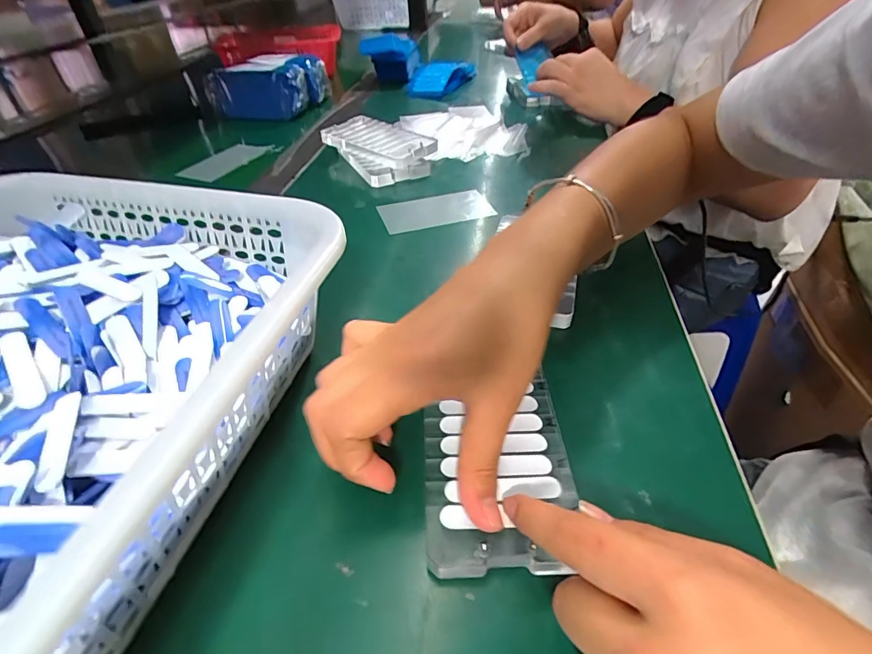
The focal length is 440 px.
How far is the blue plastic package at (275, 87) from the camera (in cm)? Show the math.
Edge pixels: (205, 87), (330, 87)
Real size: about 18.7 cm
Size in the image = 330 - 205 = 125 px
Distance from the camera = focal length * real size / size in the image = 440 * 18.7 / 125 = 65.8 cm
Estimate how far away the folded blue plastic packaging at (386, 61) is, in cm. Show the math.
Edge pixels: (359, 52), (419, 52)
Real size: about 10.7 cm
Size in the image = 419 - 359 = 60 px
Distance from the camera = focal length * real size / size in the image = 440 * 10.7 / 60 = 78.5 cm
